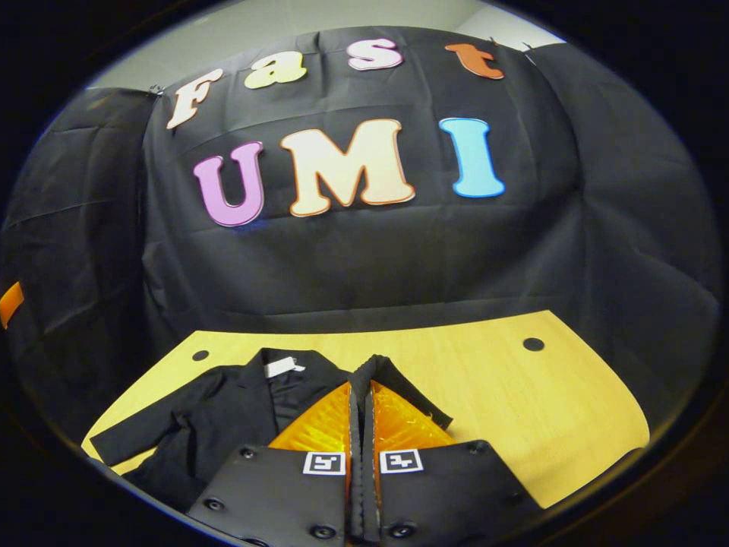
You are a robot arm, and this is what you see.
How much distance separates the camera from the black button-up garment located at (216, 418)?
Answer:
Approximately 31 cm.
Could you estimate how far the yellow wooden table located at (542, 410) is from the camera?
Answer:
Approximately 26 cm.
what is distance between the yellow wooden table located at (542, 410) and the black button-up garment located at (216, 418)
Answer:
Approximately 55 cm.
